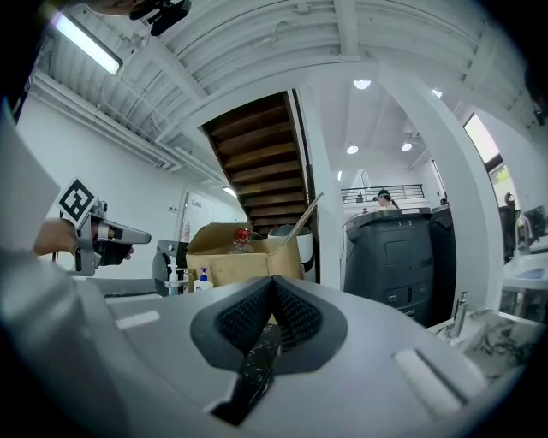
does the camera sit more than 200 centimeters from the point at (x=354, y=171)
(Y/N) Y
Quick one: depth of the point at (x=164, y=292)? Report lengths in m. 0.560 meters
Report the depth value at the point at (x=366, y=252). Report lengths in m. 0.637 meters
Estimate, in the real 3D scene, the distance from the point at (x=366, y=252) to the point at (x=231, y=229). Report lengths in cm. 85.3 centimeters
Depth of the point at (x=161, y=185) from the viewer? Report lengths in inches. 79.5 inches
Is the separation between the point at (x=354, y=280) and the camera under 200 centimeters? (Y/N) Y
